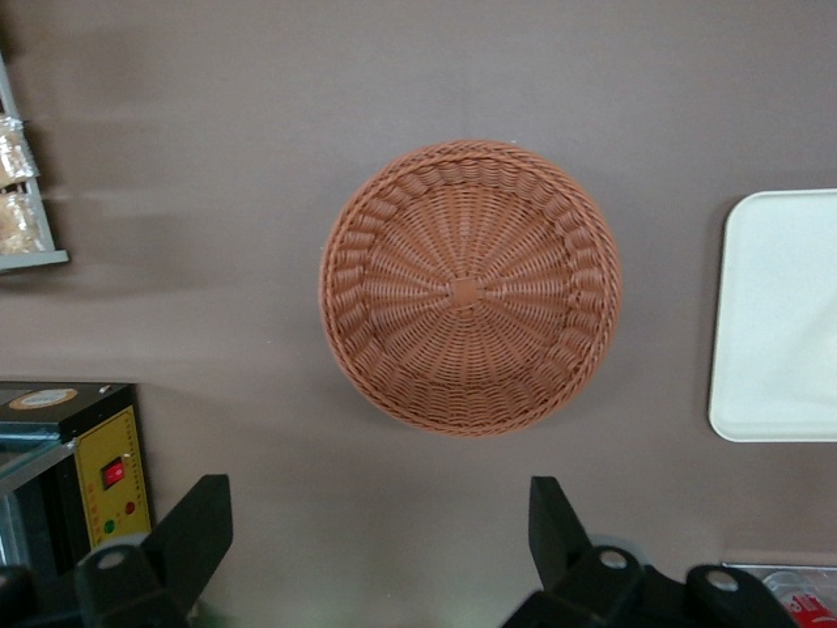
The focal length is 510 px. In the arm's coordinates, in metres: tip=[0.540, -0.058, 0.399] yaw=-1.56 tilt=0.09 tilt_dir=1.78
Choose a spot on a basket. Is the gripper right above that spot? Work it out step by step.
Basket: at (472, 278)
Where the gripper would land: (442, 303)
Error right in the image ≈ 0.032 m
Error up in the image ≈ 0.028 m
Image right, in the arm's axes = (cos(yaw), sin(yaw)) = (cos(-1.56), sin(-1.56)) = (0.011, -1.000)
Image up, in the arm's axes = (-sin(yaw), cos(yaw)) = (1.000, 0.011)
Move = error right × image right + error up × image up = 0.032 × (0.011, -1.000) + 0.028 × (1.000, 0.011) = (0.028, -0.032) m
Goal = tip + move = (0.540, -0.058) + (0.028, -0.032) = (0.568, -0.090) m
Length of the move = √(0.028² + (-0.032)²) = 0.043 m
Lined up (within 0.02 m)? 0.043 ≥ 0.02, so no
